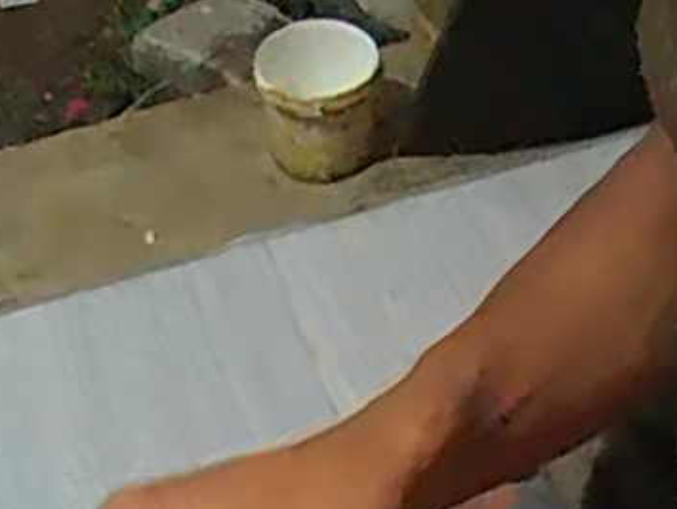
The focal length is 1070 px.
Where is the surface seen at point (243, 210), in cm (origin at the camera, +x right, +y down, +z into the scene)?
(-9.8, -4.5, 109.2)

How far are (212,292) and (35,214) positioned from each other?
28.7 cm

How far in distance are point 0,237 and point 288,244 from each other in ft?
1.08

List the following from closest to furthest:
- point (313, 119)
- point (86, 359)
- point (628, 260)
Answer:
point (628, 260)
point (86, 359)
point (313, 119)

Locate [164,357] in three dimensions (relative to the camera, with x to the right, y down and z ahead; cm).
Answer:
(-14.1, 8.3, 86.6)

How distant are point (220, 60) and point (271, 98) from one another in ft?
1.34

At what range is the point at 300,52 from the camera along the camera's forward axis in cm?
105.2

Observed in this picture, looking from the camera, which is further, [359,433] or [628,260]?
[628,260]

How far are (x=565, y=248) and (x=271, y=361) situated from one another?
1.730ft

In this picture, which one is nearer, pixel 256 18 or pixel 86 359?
pixel 86 359

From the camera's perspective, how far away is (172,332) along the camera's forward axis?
0.87 m

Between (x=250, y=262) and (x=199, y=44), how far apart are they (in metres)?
0.60

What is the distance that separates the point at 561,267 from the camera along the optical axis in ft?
1.22

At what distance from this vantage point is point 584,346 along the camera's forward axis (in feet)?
1.14

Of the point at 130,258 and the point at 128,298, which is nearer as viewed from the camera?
the point at 128,298

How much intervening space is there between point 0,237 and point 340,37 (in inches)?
15.35

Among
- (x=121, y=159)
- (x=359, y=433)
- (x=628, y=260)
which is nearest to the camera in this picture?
(x=359, y=433)

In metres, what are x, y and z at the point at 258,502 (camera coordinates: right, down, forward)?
(-0.021, 0.065, 0.283)

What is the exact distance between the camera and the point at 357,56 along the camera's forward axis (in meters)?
1.04

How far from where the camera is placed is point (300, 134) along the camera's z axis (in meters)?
1.03

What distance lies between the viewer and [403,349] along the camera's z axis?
0.91 metres

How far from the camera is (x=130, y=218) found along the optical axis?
3.563 feet

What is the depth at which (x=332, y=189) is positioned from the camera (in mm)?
1091
